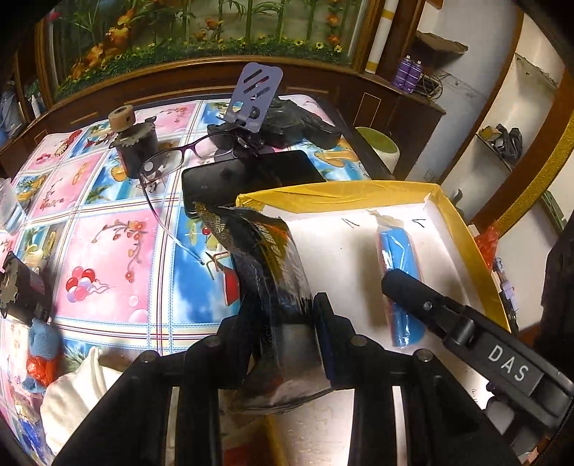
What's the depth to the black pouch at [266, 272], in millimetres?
approximately 105 millimetres

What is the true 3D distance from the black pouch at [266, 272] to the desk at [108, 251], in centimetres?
approximately 18.6 centimetres

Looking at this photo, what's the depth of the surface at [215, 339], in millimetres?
approximately 75 millimetres

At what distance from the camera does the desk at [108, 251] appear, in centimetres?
approximately 17.2 centimetres

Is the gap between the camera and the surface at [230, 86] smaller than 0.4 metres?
no

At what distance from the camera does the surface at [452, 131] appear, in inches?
approximately 37.5 inches

